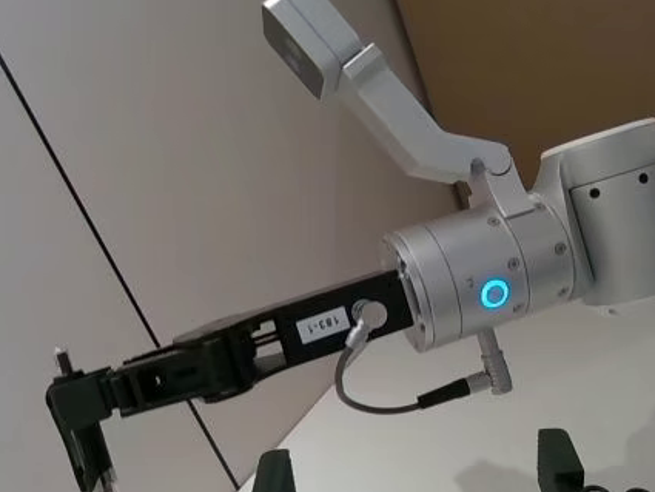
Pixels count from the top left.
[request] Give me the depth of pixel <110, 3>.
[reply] From where the picture was taken, pixel <110, 3> is about 56.9 cm away.
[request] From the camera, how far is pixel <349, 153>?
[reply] The estimated depth of pixel <349, 153> from the camera is 80.4 cm.
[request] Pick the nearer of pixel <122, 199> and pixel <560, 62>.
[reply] Of pixel <122, 199> and pixel <560, 62>, the one in front from the camera's view is pixel <122, 199>.
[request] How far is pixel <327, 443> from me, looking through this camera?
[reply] Looking through the camera, pixel <327, 443> is about 57.8 cm away.
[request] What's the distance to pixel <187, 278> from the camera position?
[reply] From the viewpoint of this photo, pixel <187, 278> is 59.7 cm away.
